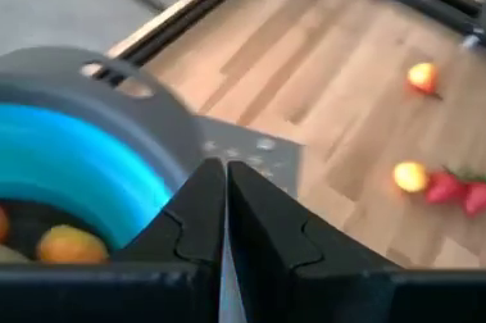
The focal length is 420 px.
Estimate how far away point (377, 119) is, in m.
0.492
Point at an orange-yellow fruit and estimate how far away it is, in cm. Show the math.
Location: (69, 245)
Endpoints: (39, 244), (104, 244)
Size in the image = 104 - 39 = 65 px
Real size ≈ 3.1 cm
Distance from the camera = focal length · real size / size in the image = 420 · 3.1 / 65 = 20.0 cm
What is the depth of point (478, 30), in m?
0.594
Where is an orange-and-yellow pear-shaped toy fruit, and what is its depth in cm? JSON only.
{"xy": [422, 76], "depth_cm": 52.1}
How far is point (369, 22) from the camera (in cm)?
60.6
